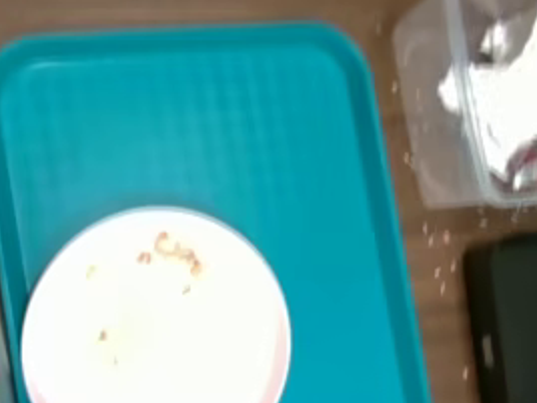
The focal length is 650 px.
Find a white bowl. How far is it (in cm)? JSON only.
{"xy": [155, 343], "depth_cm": 46.0}
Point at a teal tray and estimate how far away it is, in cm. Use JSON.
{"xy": [213, 121], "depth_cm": 50.0}
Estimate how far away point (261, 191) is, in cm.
50.8
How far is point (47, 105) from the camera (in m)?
0.461
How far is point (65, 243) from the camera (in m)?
0.455
